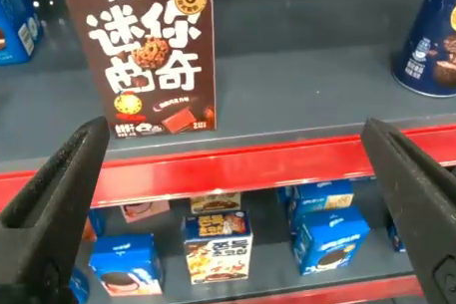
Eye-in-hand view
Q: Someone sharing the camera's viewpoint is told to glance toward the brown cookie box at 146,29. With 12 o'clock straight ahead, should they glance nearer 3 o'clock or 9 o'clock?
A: 9 o'clock
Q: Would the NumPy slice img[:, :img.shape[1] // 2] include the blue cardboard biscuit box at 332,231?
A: no
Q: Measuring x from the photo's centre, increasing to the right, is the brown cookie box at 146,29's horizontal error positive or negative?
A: negative
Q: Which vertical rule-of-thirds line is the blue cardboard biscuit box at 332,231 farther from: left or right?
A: left
